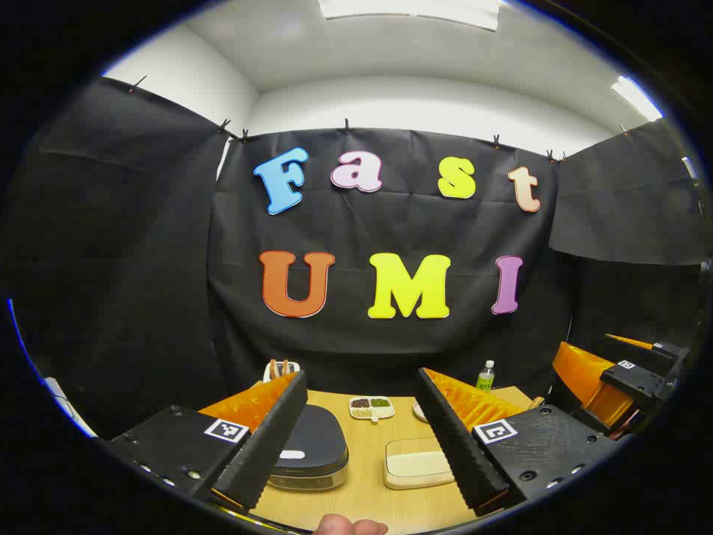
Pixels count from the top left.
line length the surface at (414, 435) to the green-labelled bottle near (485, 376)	31.7 cm.
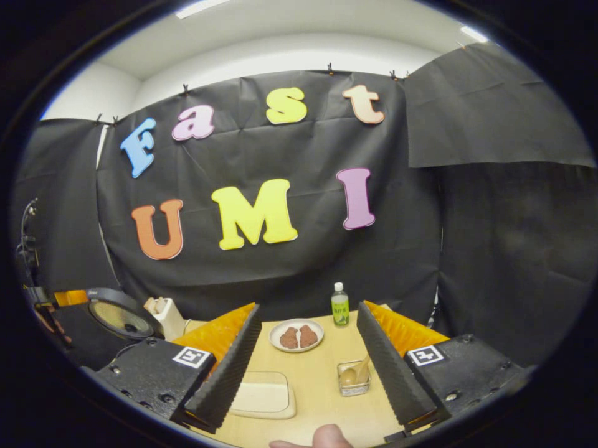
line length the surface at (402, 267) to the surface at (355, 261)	27.4 cm.
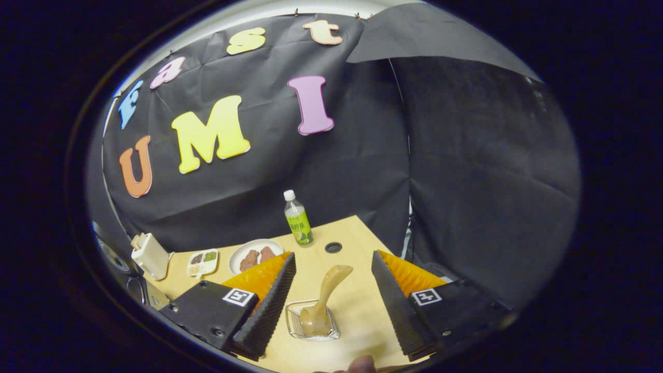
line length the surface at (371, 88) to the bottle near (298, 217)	75.8 cm.
